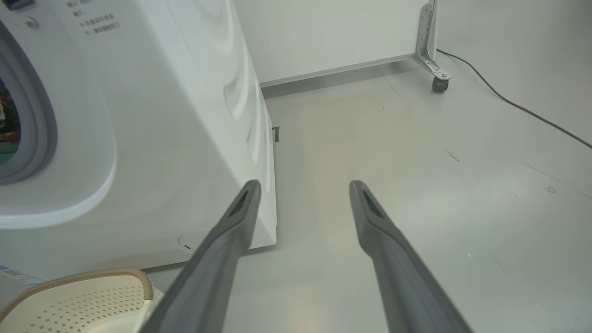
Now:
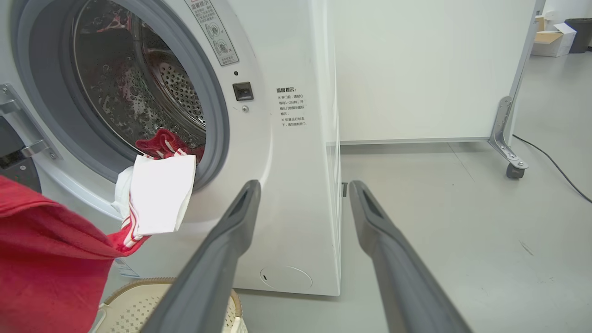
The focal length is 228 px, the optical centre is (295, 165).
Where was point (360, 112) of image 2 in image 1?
[279, 42]
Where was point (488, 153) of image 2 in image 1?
[415, 72]
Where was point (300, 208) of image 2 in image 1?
[182, 159]
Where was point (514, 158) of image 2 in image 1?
[438, 71]
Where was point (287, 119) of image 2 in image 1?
[89, 22]
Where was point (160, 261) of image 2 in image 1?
[57, 260]
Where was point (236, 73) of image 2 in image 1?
out of view
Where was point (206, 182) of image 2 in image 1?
[48, 152]
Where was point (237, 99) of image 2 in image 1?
[10, 7]
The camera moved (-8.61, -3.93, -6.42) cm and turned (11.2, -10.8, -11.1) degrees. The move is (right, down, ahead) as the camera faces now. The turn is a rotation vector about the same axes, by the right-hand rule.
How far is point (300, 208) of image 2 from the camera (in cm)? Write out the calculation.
In image 1: (182, 159)
Lens distortion: small
Corrected for the turn = (182, 159) rotated by (-11.2, 10.8, 11.1) degrees = (230, 186)
Parallax in x = 230 − 300 = -70 px
Pixels from centre = 230 − 295 = -65 px
Depth = (focal length × move right − pixels from centre × move ahead) / parallax = (228 × (-8.61) − (-65) × (-6.42)) / (-70) = (-1963.08 − 417.3) / (-70) = -2380.38 / (-70) = 34.0 cm
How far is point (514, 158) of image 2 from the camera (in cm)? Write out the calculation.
In image 1: (438, 71)
Lens distortion: too large to triangulate
Depth ≈ 71.9 cm
